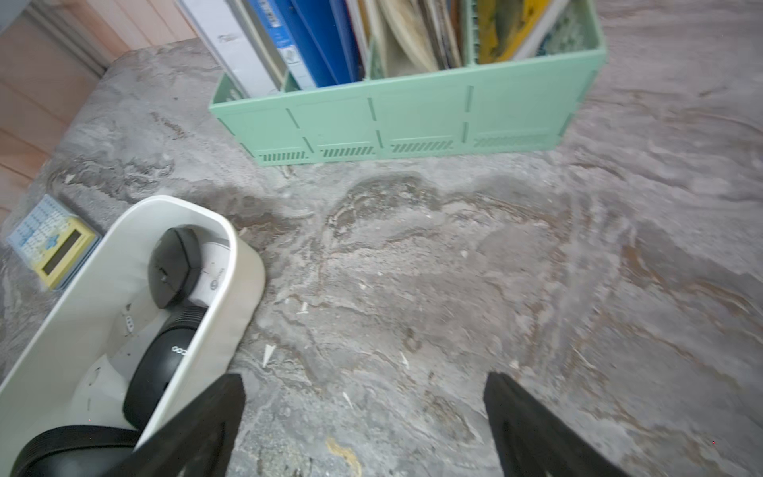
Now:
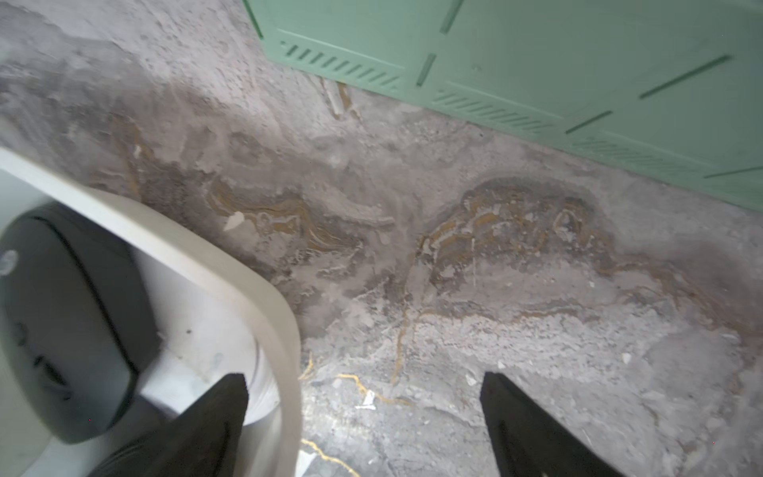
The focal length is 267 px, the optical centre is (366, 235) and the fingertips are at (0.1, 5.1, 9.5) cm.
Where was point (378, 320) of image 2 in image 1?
[308, 262]
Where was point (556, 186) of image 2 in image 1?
[396, 174]
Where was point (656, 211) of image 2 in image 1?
[459, 169]
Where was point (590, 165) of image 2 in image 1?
[413, 159]
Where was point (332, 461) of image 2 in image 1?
[284, 349]
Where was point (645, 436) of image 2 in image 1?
[495, 304]
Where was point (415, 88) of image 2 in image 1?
[313, 154]
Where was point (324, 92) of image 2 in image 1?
[281, 170]
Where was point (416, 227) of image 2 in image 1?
[324, 213]
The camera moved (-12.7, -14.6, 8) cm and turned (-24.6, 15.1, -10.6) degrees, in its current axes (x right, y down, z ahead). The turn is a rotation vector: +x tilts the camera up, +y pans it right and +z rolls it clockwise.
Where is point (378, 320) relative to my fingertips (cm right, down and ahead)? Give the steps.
Match in image 1: (308, 262)
Lens distortion: small
Without the rotation = (308, 262) rotated by (24.6, -15.1, 10.6) degrees = (228, 119)
Disparity in y = 119 - 320 = -201 px
Pixels from centre = 119 - 235 = -116 px
Depth = (focal length · move down - pixels from centre · move ahead) / disparity = (267 · (-14.6) - (-116) · 8) / (-201) = (-3898.2 - (-928)) / (-201) = -2970.2 / (-201) = 14.8 cm
Right of the camera ≈ 0.7 cm
Down from the camera ≈ 4.4 cm
Offset = (right, down, depth) - fingertips = (0.7, 4.4, 14.8) - (0.1, 5.1, 9.5) = (0.6, -0.7, 5.3) cm
If I closed now, would that point be between the fingertips? no
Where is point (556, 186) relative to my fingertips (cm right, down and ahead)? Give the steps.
Match in image 1: (396, 174)
Lens distortion: small
Without the rotation = (396, 174) rotated by (24.6, -15.1, 10.6) degrees = (349, 32)
Disparity in x = 349 - 556 = -207 px
Pixels from centre = 349 - 366 = -17 px
Depth = (focal length · move right - pixels from centre · move ahead) / disparity = (267 · (-12.7) - (-17) · 8) / (-207) = (-3390.9 - (-136)) / (-207) = -3254.9 / (-207) = 15.7 cm
Right of the camera ≈ 11.3 cm
Down from the camera ≈ -2.7 cm
Offset = (right, down, depth) - fingertips = (11.3, -2.7, 15.7) - (0.1, 5.1, 9.5) = (11.2, -7.8, 6.2) cm
If I closed now, would that point be between the fingertips? no
